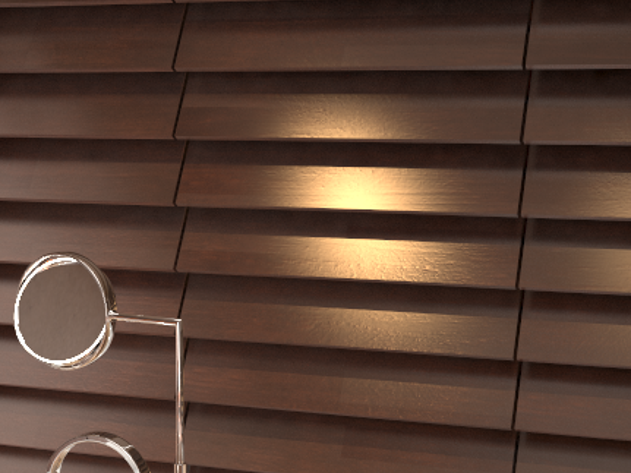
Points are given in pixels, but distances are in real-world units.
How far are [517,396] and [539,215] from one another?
0.53 m

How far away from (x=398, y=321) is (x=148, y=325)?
748 millimetres

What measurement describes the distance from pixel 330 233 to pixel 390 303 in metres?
0.26

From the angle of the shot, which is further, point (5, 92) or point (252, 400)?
point (5, 92)

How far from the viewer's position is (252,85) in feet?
12.0

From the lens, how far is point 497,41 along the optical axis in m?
3.39

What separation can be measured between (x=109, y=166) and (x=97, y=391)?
2.20ft

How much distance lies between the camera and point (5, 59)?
385 centimetres

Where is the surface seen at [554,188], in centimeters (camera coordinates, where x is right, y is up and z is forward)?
(62, 12, 338)

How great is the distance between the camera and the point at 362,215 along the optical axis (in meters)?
3.61

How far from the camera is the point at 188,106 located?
146 inches

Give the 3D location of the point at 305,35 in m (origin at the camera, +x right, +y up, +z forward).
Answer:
(-0.03, 0.55, 3.57)

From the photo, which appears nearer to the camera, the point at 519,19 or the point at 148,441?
the point at 519,19

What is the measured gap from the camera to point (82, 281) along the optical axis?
2.01 meters

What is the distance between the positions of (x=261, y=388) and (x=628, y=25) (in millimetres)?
1397

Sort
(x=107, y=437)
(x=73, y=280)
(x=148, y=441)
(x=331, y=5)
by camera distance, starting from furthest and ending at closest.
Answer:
(x=148, y=441) → (x=331, y=5) → (x=73, y=280) → (x=107, y=437)

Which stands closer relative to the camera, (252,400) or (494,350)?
(494,350)

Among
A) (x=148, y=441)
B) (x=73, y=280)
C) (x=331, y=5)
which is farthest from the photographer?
(x=148, y=441)

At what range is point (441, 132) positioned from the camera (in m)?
3.43

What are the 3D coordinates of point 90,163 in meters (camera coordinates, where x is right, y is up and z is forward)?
(-0.67, 0.22, 3.84)

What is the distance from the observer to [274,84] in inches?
144

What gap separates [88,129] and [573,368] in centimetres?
153

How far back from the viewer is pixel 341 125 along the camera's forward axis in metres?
3.53
